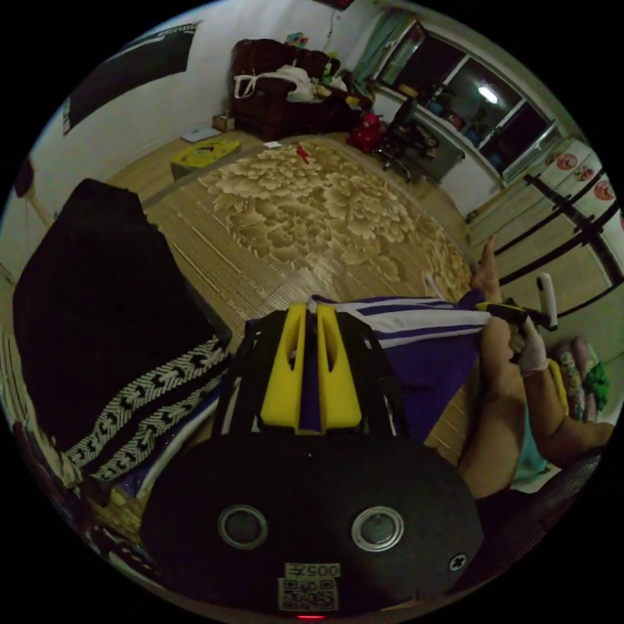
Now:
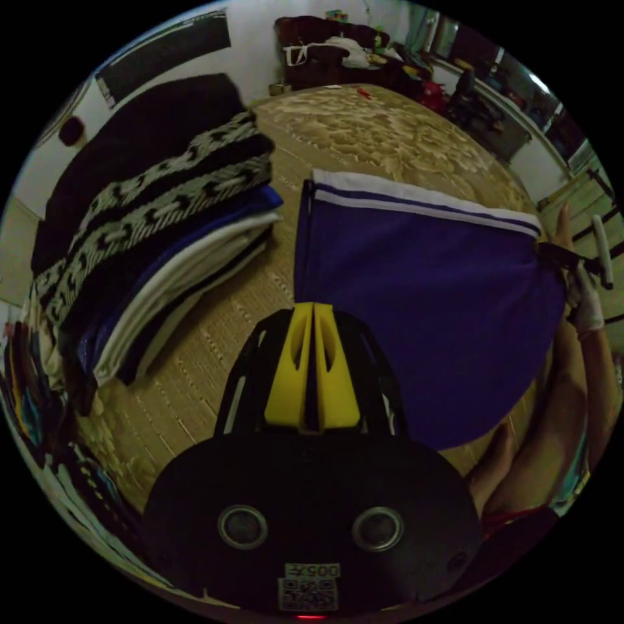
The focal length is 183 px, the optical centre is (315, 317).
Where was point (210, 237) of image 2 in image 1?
[207, 414]
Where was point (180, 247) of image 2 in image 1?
[189, 424]
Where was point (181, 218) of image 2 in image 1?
[188, 414]
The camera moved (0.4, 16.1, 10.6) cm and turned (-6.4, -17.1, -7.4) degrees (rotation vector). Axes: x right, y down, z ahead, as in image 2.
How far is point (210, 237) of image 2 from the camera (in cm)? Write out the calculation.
Match in image 1: (207, 414)
Lens distortion: too large to triangulate
Depth ≈ 14.1 cm
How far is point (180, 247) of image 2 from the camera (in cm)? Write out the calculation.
Match in image 1: (189, 424)
Lens distortion: too large to triangulate
Depth ≈ 13.1 cm
